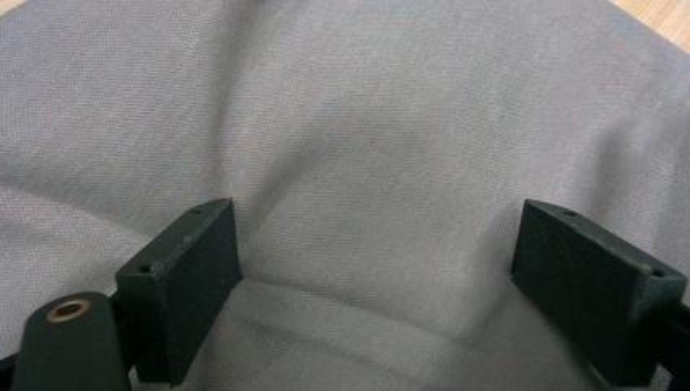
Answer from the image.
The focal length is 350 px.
Input: From the camera, how far is the point at (580, 48)? (in cm) Round it.
Output: 14cm
Input: Would the point at (420, 240) be farther from the viewpoint than the point at (415, 21)?
Output: no
Input: Find the distance between the point at (174, 116) and the camera. (in cm) Round it.
Output: 13cm
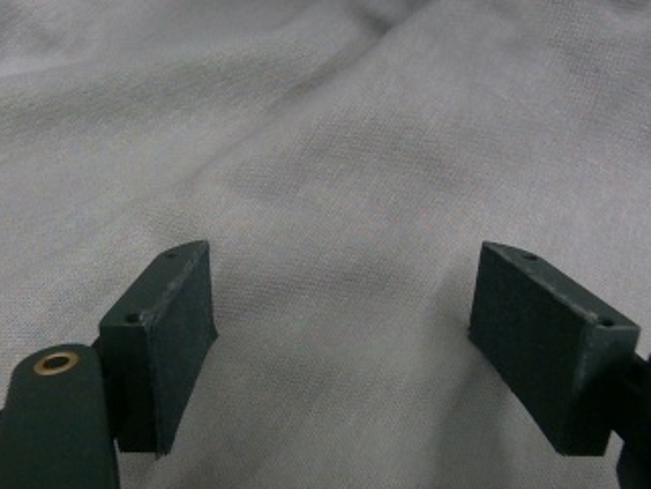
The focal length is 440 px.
Input: From the camera, how far is the point at (479, 141)? (in cm) Round it.
Output: 14cm
Input: Would the point at (407, 51) be farther from the viewpoint than the point at (232, 394)?
Output: yes
Input: Find the distance between the point at (641, 437) and the camera. (in cm) Round it.
Output: 6cm
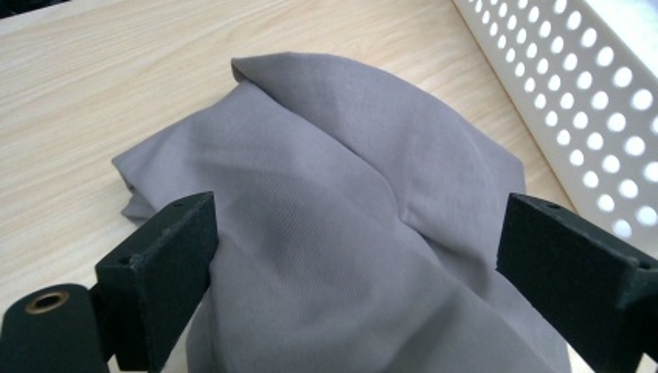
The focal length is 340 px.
Input: From the camera, how far is the point at (412, 94)? (in cm) Round it.
Output: 17cm
Input: Would the point at (534, 190) be farther from the viewpoint than the point at (219, 181)?
Output: yes
Input: Find the distance between the point at (31, 173) and the camera. (in cm) Round it.
Output: 20cm
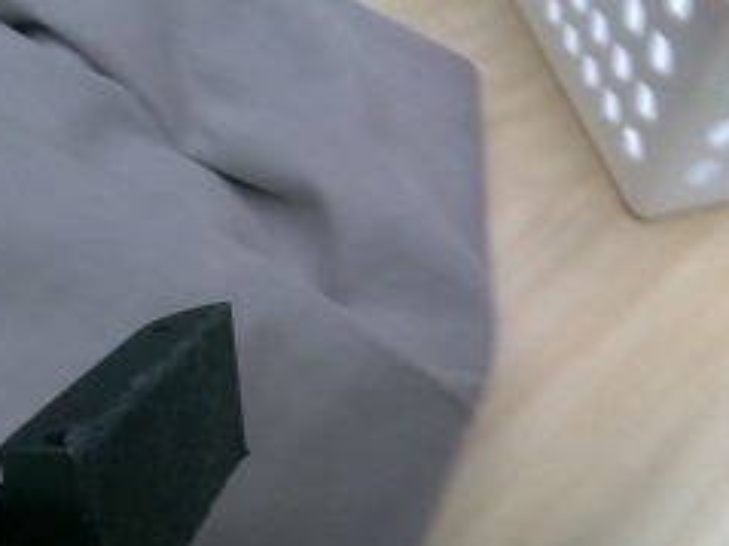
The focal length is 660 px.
Input: From the camera, how far is the point at (666, 535)? (in cm) Round it.
Output: 14cm
Input: Would the point at (276, 13) be farther from the viewpoint than the point at (333, 483)?
Output: yes
Input: Find the distance between the point at (724, 510) and the camera. (in cm) Round it.
Output: 14cm
